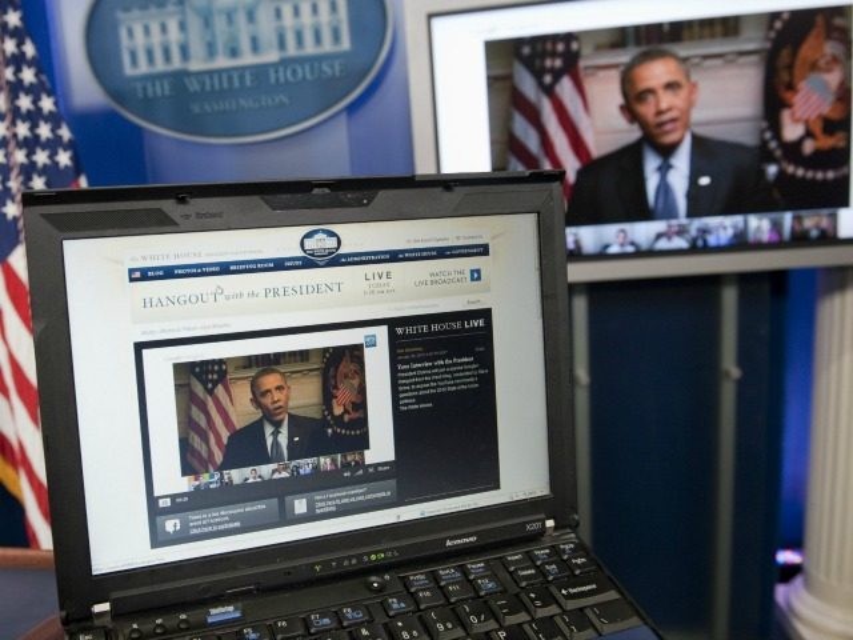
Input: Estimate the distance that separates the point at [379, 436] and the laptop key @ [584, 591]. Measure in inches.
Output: 6 in
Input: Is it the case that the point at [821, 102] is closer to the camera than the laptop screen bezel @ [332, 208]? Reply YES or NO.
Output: NO
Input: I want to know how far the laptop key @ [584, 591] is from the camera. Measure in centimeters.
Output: 64 cm
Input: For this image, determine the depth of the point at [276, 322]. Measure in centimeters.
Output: 65 cm
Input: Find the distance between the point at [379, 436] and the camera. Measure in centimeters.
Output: 68 cm
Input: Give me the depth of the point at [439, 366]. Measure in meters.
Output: 0.68 m
